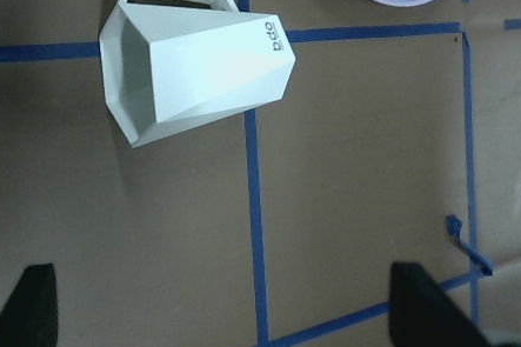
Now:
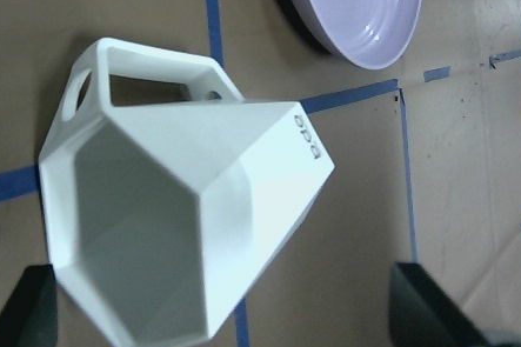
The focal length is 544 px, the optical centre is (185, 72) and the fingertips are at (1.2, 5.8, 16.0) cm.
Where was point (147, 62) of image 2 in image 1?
out of view
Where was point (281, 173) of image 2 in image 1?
[232, 51]
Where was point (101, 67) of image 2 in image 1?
out of view
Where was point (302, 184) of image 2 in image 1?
[255, 62]
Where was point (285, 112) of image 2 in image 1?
[256, 18]
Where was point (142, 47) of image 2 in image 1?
out of view
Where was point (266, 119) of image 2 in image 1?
[235, 20]
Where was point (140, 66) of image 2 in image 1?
out of view
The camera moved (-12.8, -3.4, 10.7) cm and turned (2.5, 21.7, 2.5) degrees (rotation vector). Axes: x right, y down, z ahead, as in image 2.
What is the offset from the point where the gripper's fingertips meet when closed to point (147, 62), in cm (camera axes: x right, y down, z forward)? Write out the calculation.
Same point in image 1: out of view, so can't triangulate
Depth by eye ≈ 23.0 cm
Right of the camera = (x - centre x) * depth / focal length = (147 - 185) * 23.0 / 544 = -1.6 cm
Down from the camera = (y - centre y) * depth / focal length = (62 - 72) * 23.0 / 544 = -0.4 cm
From the fingertips = (right, down, depth) - fingertips = (-1.6, -0.4, 23.0) - (1.2, 5.8, 16.0) = (-2.8, -6.2, 7.0) cm
Between the fingers? no
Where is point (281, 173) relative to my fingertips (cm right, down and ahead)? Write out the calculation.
Same point in image 1: (232, 51)
Lens distortion: small
Without the rotation = (232, 51) rotated by (-2.5, -21.7, -2.5) degrees = (21, 77)
Disparity in x = 21 - 281 = -260 px
Pixels from centre = 21 - 185 = -164 px
Depth = (focal length * move right - pixels from centre * move ahead) / disparity = (544 * (-12.8) - (-164) * 10.7) / (-260) = (-6963.2 - (-1754.8)) / (-260) = -5208.4 / (-260) = 20.0 cm
Right of the camera = (x - centre x) * depth / focal length = (281 - 185) * 20.0 / 544 = 3.5 cm
Down from the camera = (y - centre y) * depth / focal length = (173 - 72) * 20.0 / 544 = 3.7 cm
From the fingertips = (right, down, depth) - fingertips = (3.5, 3.7, 20.0) - (1.2, 5.8, 16.0) = (2.3, -2.1, 4.0) cm
Between the fingers? no
